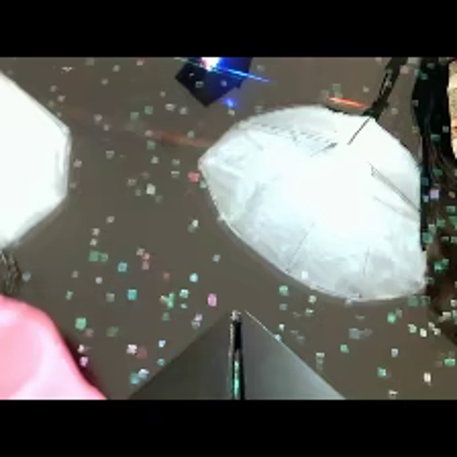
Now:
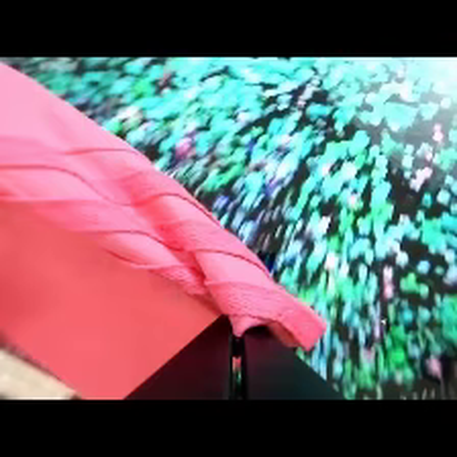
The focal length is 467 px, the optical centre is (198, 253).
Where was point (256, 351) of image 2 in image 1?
on the gripper
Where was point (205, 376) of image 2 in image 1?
on the gripper
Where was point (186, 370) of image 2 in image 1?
on the gripper
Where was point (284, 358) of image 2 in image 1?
on the gripper
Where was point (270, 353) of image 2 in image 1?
on the gripper
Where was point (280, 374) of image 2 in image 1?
on the gripper
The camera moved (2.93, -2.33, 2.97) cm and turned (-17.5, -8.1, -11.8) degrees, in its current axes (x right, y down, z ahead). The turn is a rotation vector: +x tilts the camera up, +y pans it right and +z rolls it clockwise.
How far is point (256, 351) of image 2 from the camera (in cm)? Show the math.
Same point in image 1: it moves with the camera, so can't triangulate
Depth by eye ≈ 12.9 cm
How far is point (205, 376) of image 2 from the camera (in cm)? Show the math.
Same point in image 1: it moves with the camera, so can't triangulate
Depth by eye ≈ 11.3 cm
